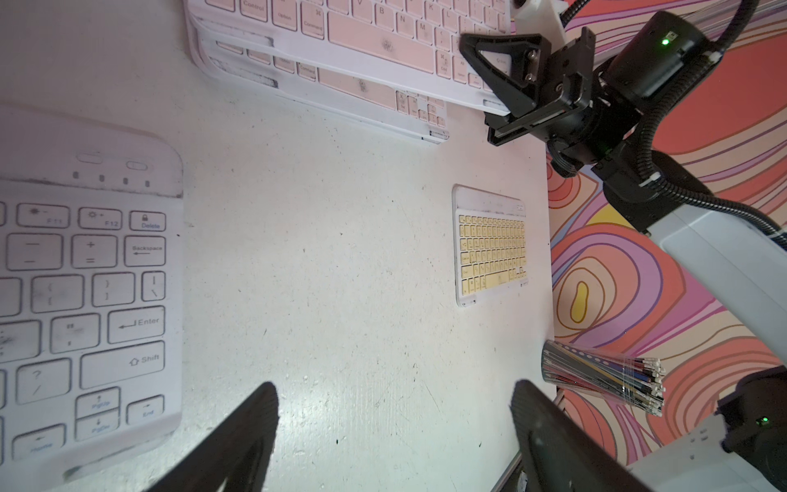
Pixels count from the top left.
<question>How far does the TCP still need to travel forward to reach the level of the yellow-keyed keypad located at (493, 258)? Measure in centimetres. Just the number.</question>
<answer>30.5</answer>
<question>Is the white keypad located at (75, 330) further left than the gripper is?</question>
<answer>Yep</answer>
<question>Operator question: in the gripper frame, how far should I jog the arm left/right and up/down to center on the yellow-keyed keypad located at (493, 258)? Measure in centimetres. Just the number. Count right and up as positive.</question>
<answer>+15.3, -12.5</answer>
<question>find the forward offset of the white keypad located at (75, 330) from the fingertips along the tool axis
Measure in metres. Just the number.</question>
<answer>0.032</answer>
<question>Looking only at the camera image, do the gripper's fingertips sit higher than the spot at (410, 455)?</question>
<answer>Yep</answer>
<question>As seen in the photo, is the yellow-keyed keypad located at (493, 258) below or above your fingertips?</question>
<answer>Above</answer>
